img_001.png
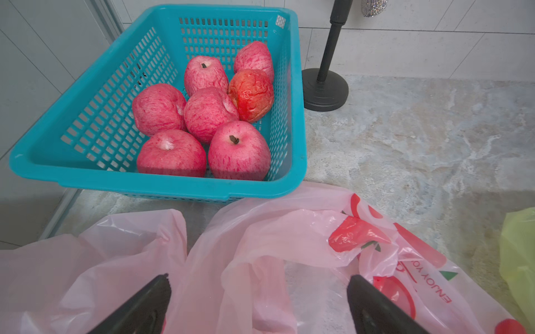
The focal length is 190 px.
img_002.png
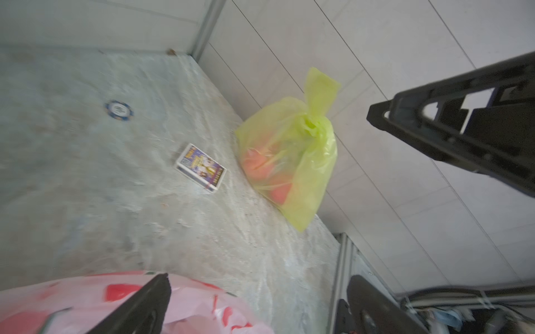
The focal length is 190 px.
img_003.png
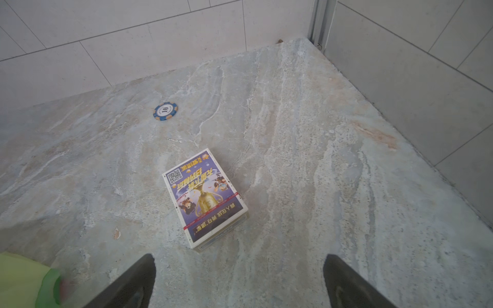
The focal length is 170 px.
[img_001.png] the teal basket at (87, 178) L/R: Left
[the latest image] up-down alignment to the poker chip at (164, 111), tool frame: 1.2 inches up
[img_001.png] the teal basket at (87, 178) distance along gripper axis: 2.8 inches
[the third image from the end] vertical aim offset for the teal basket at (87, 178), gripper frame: 0.7 inches up
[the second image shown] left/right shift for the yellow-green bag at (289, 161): 2.5 inches to the right
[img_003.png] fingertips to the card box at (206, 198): 3.4 inches
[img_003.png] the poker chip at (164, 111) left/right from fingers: 5.0 inches to the left
